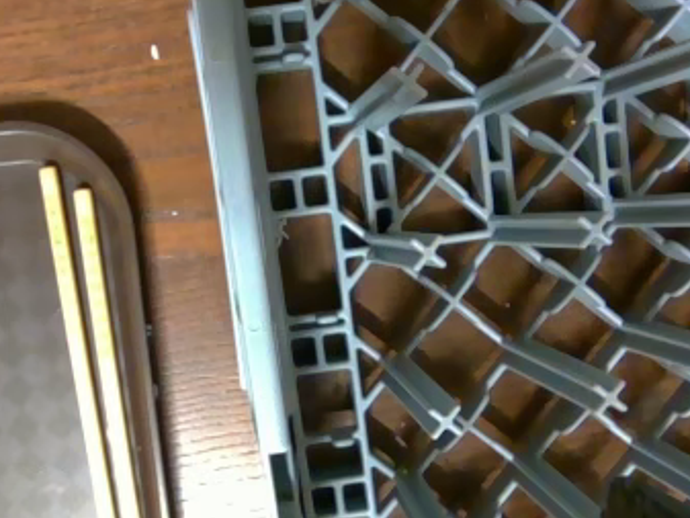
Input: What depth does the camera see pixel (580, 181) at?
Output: 0.291 m
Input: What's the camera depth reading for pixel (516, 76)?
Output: 0.277 m
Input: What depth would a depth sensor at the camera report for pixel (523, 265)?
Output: 0.305 m
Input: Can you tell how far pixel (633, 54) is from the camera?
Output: 0.298 m
